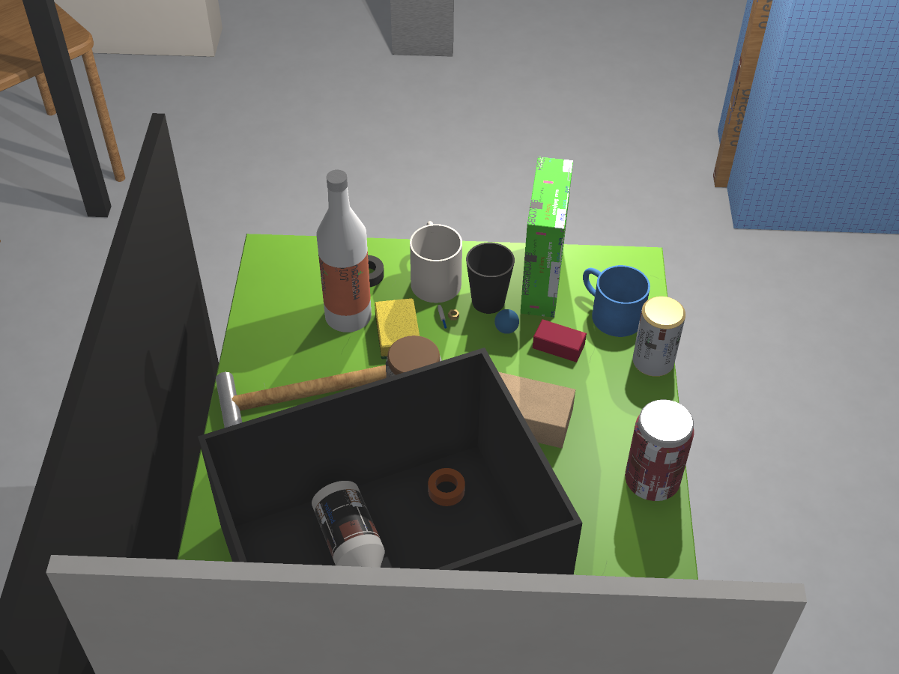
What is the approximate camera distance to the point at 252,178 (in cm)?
334.5

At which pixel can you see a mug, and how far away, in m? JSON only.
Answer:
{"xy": [619, 290], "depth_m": 1.982}

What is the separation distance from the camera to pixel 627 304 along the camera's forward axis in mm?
1888

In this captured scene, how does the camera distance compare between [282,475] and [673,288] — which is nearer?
[282,475]

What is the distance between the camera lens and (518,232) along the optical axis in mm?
3214

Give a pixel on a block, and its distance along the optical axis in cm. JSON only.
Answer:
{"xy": [559, 341], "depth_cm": 189.9}

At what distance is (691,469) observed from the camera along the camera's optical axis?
2722mm

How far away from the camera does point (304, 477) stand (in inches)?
66.34

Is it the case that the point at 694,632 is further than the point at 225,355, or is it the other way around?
the point at 225,355

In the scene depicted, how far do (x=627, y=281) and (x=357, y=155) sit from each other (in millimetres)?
1607

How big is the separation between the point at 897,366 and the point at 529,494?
164.0 cm

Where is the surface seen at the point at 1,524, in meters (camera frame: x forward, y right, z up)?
(2.613, -0.971, -0.407)

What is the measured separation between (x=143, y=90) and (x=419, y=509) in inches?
89.86

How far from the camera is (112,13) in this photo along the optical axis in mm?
3595

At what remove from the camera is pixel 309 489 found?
1.71 m

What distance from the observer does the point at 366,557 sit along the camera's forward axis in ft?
5.28

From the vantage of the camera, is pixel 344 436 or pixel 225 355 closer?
pixel 344 436

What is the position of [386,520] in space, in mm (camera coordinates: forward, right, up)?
(1715, -90, -261)

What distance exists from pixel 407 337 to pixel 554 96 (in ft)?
6.61
